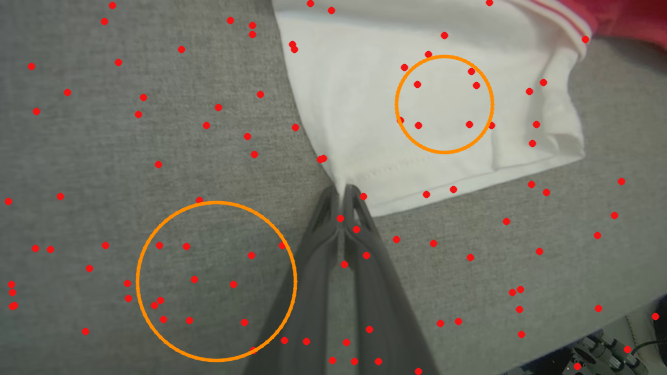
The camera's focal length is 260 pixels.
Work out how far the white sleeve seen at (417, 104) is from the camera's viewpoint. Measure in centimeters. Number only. 10.7
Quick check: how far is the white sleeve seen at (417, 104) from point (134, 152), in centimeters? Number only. 10.7
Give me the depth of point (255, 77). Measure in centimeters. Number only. 9.3
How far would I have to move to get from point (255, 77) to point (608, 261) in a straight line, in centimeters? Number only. 20.3
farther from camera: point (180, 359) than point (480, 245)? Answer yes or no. No
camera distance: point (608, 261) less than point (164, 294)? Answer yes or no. No
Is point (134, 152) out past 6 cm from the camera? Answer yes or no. Yes
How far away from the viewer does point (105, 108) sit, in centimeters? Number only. 8.2
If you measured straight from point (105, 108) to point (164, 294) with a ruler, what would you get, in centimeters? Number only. 6.6
